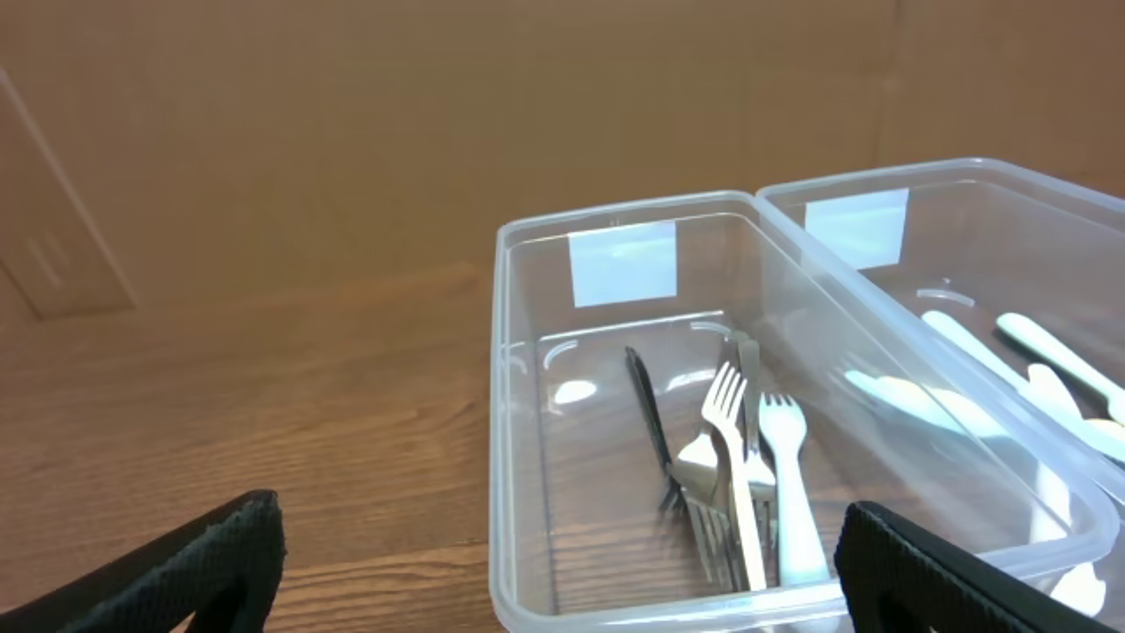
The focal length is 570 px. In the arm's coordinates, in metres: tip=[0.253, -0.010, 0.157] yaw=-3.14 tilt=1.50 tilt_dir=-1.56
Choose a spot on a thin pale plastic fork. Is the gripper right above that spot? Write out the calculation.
Thin pale plastic fork: pixel (728, 387)
Spot straight below the gripper: below the image
Error right in the image ≈ 0.088 m
Error up in the image ≈ 0.225 m
Image right, in the arm's axes = (cos(yaw), sin(yaw)) = (cos(-3.14), sin(-3.14)) = (-1.000, -0.002)
Image up, in the arm's axes = (-sin(yaw), cos(yaw)) = (0.002, -1.000)
Move = error right * image right + error up * image up = 0.088 * (-1.000, -0.002) + 0.225 * (0.002, -1.000) = (-0.088, -0.225) m
Goal = tip + move = (0.253, -0.010) + (-0.088, -0.225) = (0.165, -0.235) m
Distance to move = sqrt((-0.088)^2 + (-0.225)^2) = 0.242 m
Lined up (within 0.02 m)? 0.242 >= 0.02, so no
